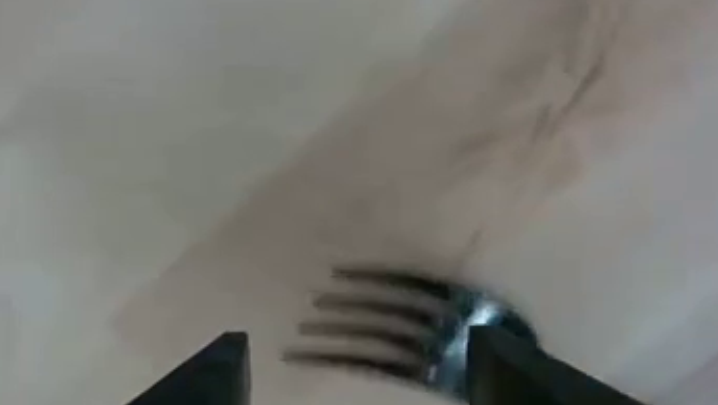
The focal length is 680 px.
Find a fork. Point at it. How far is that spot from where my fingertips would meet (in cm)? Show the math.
Where the fingertips would meet: pixel (355, 361), depth ≈ 11.0 cm
Fork: pixel (403, 314), depth ≈ 15.2 cm
Ahead = object depth − fingertip depth = 15.2 − 11.0 = 4.2 cm
Right of the fingertips ≈ 1.5 cm
Down from the fingertips ≈ -0.3 cm
Straight-line distance = √(ahead² + right² + down²) = √(4.2² + 1.5² + (-0.3)²) = 4.5 cm
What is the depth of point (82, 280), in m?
0.15
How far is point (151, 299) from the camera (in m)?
0.15
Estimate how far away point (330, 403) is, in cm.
15.9
